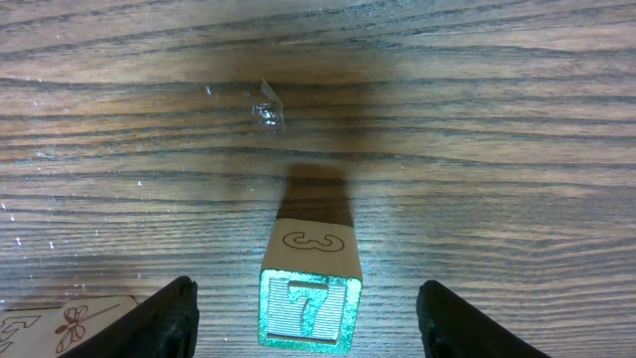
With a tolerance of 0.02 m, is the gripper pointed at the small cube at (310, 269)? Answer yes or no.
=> yes
